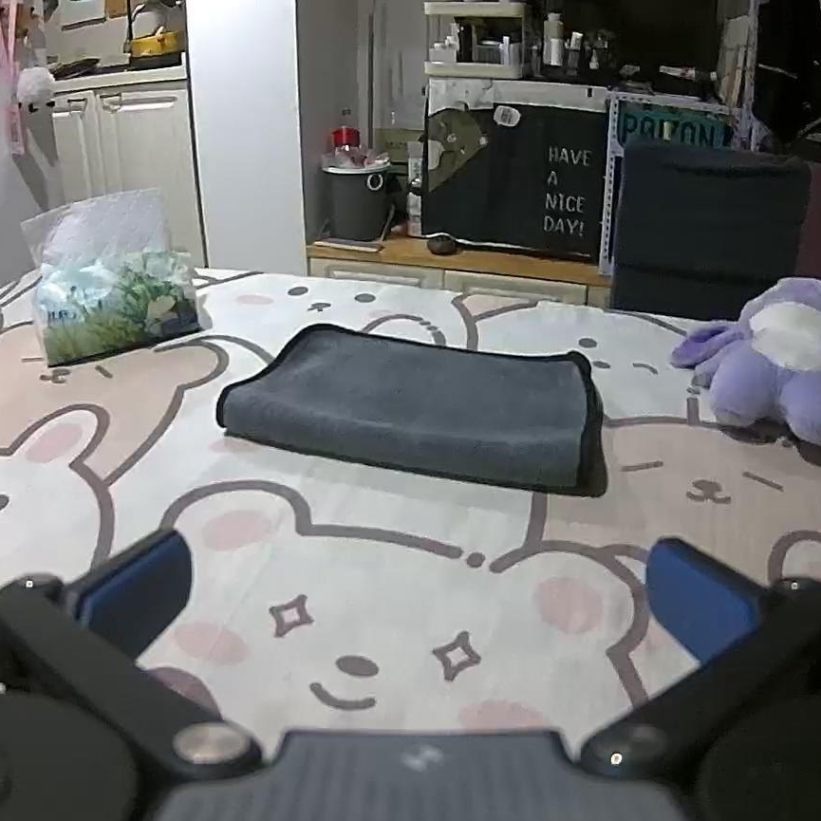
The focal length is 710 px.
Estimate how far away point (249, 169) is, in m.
2.405
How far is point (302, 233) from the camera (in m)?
2.472
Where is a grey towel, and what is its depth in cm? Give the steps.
Location: (513, 420)
Edges: (231, 385), (600, 425)
Span in pixels = √((600 - 231)² + (425 - 385)²) = 371 px
Physical span ≈ 30.8 cm
Distance from the camera = focal length × physical span / span in pixels = 710 × 30.8 / 371 = 58.9 cm
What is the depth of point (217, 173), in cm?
244.5
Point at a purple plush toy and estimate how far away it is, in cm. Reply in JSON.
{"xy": [803, 361], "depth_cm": 55.0}
